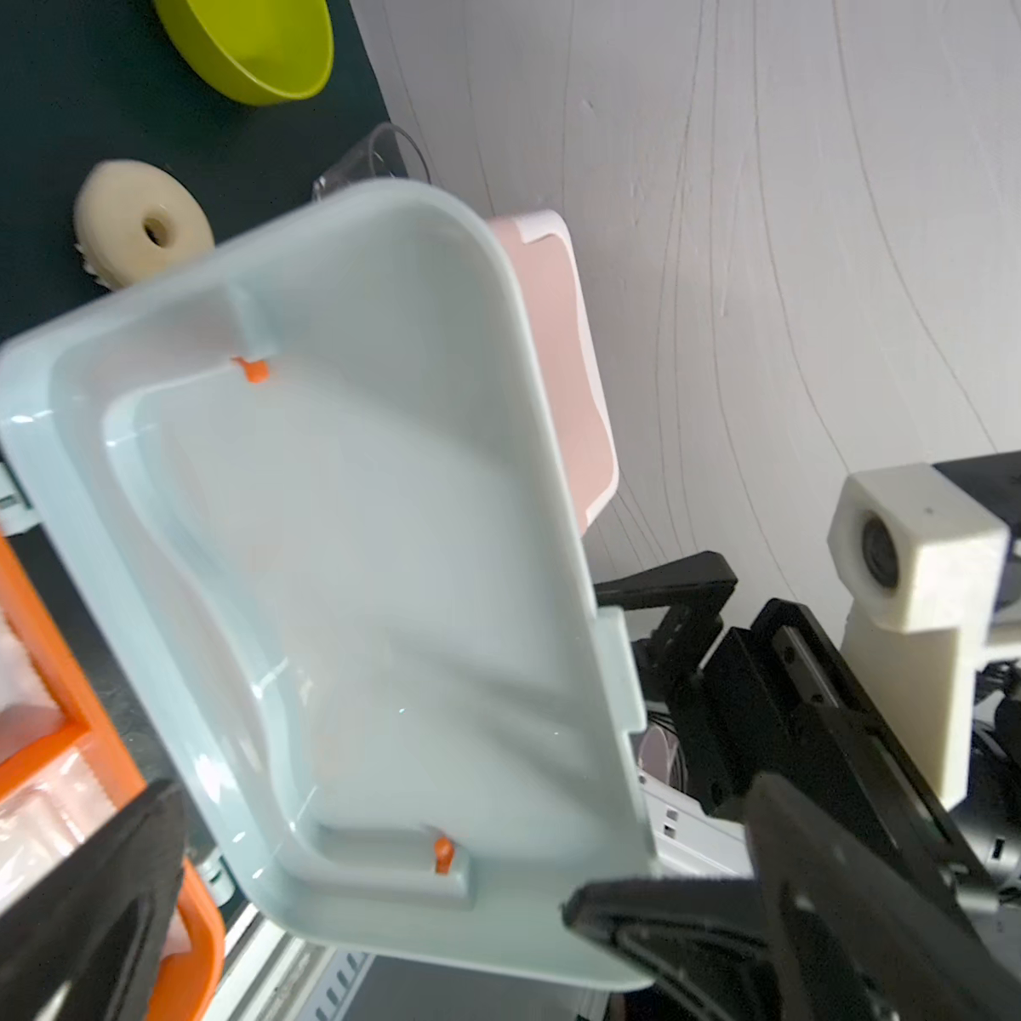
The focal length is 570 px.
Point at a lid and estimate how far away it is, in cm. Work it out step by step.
Position in the image: (312, 526)
Endpoints: (211, 255), (530, 974)
Span in pixels = √((530 − 211)² + (974 − 255)²) = 787 px
Real span ≈ 21.5 cm
Distance = focal length × real span / span in pixels = 570 × 21.5 / 787 = 15.6 cm
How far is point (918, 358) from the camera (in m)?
0.424
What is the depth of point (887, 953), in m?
0.065
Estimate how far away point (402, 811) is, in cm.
20.7
